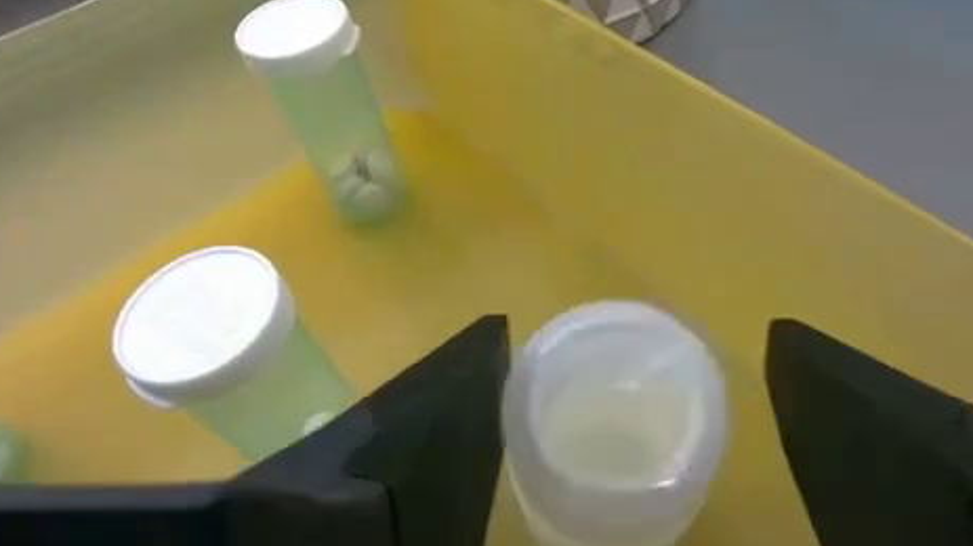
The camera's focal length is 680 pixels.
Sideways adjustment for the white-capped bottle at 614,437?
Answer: Left 0.5 centimetres.
